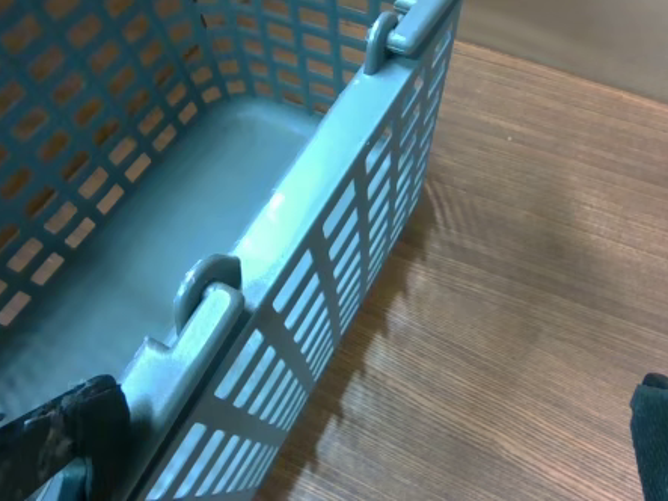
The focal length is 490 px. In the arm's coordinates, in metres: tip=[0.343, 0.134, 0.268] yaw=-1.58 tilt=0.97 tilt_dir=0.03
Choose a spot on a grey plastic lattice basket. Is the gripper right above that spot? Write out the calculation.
Grey plastic lattice basket: pixel (91, 64)
Going straight down, the gripper lands at: (406, 475)
Gap right in the picture ≈ -0.220 m
Gap up in the picture ≈ 0.258 m
Picture right, in the arm's axes = (cos(yaw), sin(yaw)) = (cos(-1.58), sin(-1.58)) = (-0.009, -1.000)
Picture up, in the arm's axes = (-sin(yaw), cos(yaw)) = (1.000, -0.009)
Move = gap right × picture right + gap up × picture up = -0.220 × (-0.009, -1.000) + 0.258 × (1.000, -0.009) = (0.260, 0.218) m
New position = tip + move = (0.343, 0.134) + (0.260, 0.218) = (0.603, 0.352) m
Length of the move = √(0.260² + 0.218²) = 0.339 m
Lined up (within 0.02 m)? 0.339 ≥ 0.02, so no
